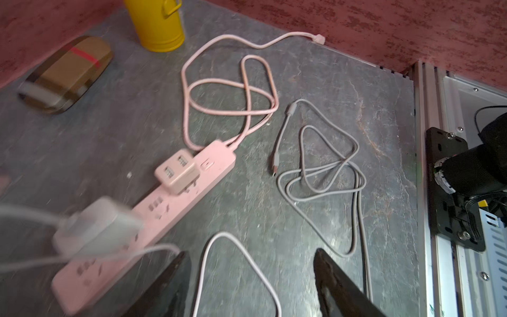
Query: In a horizontally flipped copy of this photo, is the beige two-port adapter to the left or right of the white charger?
Result: left
Query: If the pink power strip were pushed directly away from the centre of the photo, which way would it move in the image, right or left?
Result: left
Query: With x increasing to the right across the image, is the x-coordinate of the white charger less than that of the beige two-port adapter?
Result: yes
Query: To set a cup down as far from the pink power strip as possible, which side of the image should it go on, left or right?
Result: right
